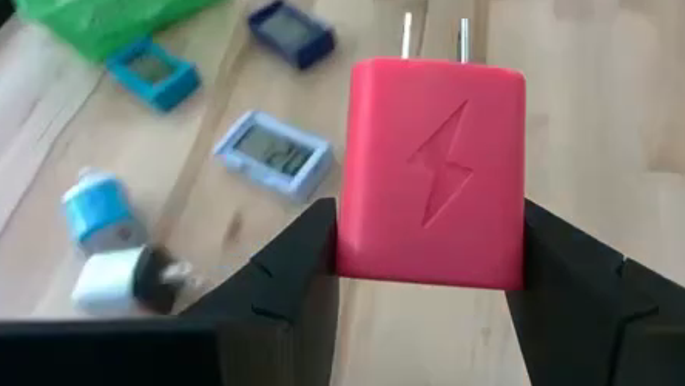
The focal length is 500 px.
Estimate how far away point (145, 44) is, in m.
0.347
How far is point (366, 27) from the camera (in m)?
0.355
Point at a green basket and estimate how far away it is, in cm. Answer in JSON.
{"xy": [102, 5], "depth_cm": 34.4}
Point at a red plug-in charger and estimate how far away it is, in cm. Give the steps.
Pixel: (431, 226)
Endpoints: (428, 283), (444, 60)
Apparent size = √((444 - 428)² + (283 - 60)²) = 224 px
Real size ≈ 3.6 cm
Depth = focal length × real size / apparent size = 500 × 3.6 / 224 = 8.0 cm
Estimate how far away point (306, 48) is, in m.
0.328
